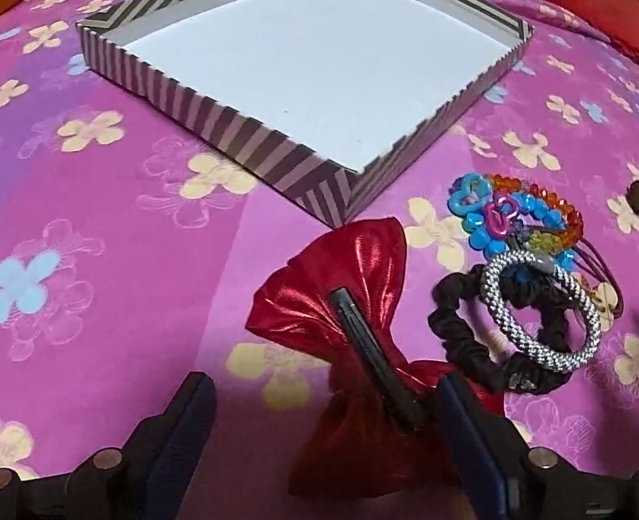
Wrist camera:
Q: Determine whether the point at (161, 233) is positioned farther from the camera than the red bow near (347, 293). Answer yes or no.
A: yes
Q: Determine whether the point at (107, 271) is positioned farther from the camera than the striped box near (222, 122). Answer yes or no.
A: no
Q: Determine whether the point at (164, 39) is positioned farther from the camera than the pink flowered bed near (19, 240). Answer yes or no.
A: yes
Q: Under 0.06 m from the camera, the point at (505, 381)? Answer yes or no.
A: no
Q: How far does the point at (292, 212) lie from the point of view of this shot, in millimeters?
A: 179
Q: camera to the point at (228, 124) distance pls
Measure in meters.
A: 0.172
